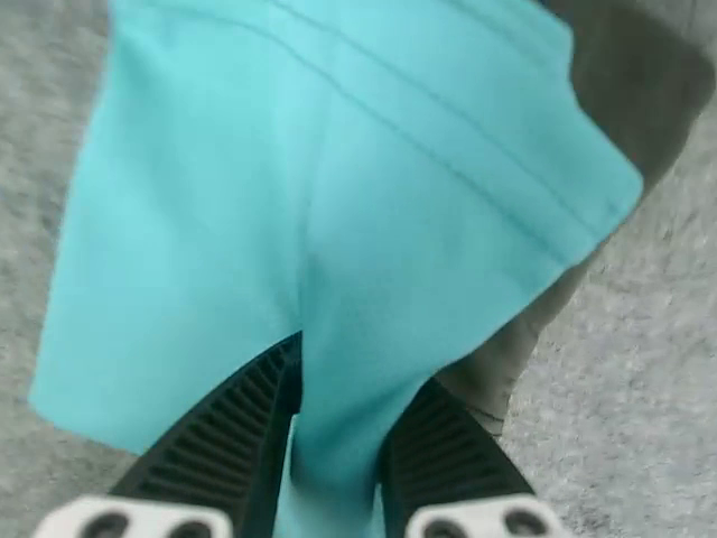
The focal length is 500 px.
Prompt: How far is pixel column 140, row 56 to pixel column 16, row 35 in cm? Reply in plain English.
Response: Around 4.7 centimetres.

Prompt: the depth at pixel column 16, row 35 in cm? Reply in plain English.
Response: Pixel column 16, row 35 sits about 16.3 centimetres away.

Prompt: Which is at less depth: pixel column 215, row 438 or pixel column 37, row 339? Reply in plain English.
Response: Pixel column 215, row 438 is closer.

